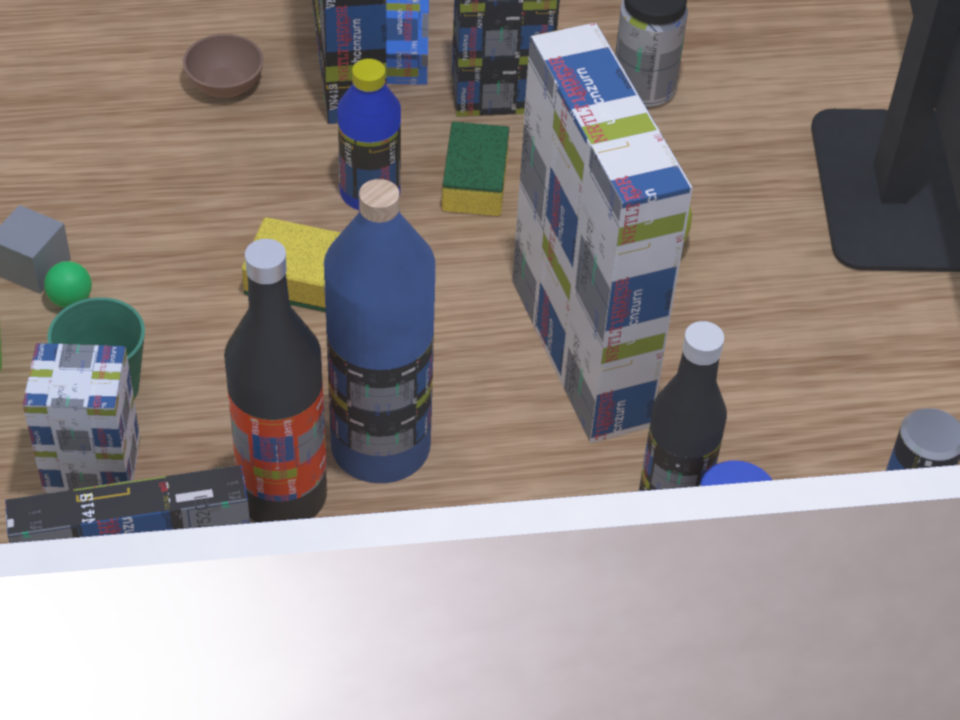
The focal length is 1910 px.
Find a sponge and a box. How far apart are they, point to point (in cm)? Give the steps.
Sponge: at (475, 168), depth ≈ 184.8 cm
Box: at (81, 416), depth ≈ 154.5 cm
Offset across the image ≈ 39.3 cm
Depth offset = 184.8 - 154.5 = 30.3 cm
Distance = sqrt(offset across the image^2 + depth offset^2) = sqrt(39.3^2 + 30.3^2) = 49.6 cm
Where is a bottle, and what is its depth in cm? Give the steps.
Position in the image: (687, 416)
Opposite edges: (653, 403), (726, 416)
Size in pixels = sqrt((726 - 653)^2 + (416 - 403)^2) = 74 px
Real size ≈ 5.9 cm
Depth = focal length * real size / size in pixels = 1910 * 5.9 / 74 = 152.3 cm
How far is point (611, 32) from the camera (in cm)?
204.2
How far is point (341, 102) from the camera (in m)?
1.79
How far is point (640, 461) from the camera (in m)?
1.68
